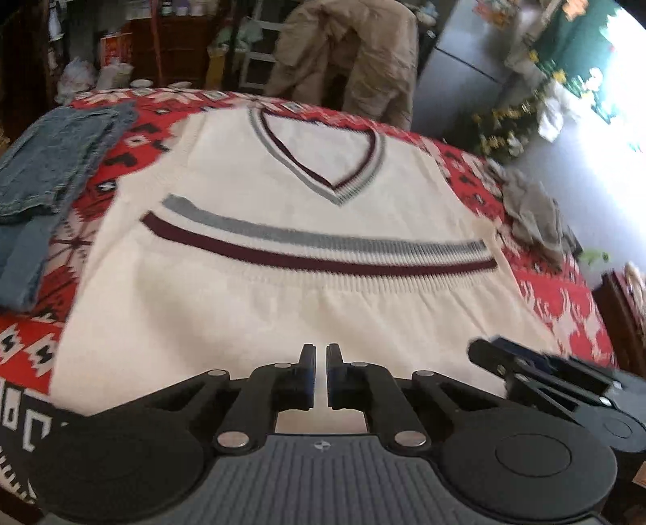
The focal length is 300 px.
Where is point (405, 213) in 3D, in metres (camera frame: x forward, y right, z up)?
(0.317, 0.091, 0.075)

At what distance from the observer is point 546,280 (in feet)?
1.156

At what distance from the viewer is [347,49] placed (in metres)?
0.811

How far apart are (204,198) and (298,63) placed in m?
0.928

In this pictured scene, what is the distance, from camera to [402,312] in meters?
0.233

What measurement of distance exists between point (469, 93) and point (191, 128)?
1.580m

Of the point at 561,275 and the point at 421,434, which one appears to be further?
the point at 561,275

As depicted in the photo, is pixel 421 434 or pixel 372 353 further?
pixel 372 353

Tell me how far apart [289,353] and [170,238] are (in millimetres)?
123

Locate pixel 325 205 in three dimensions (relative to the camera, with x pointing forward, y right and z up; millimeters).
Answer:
(285, 2, 73)

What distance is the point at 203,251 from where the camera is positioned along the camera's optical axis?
8.24 inches

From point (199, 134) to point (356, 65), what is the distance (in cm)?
81.6

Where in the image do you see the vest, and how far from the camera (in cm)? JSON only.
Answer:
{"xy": [283, 250], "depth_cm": 23.4}

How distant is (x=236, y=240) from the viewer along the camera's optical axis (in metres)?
0.226

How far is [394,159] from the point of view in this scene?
1.266 ft

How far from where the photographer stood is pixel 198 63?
46.00 inches

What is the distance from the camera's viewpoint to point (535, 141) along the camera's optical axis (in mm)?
1089

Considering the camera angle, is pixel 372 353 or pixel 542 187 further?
pixel 542 187
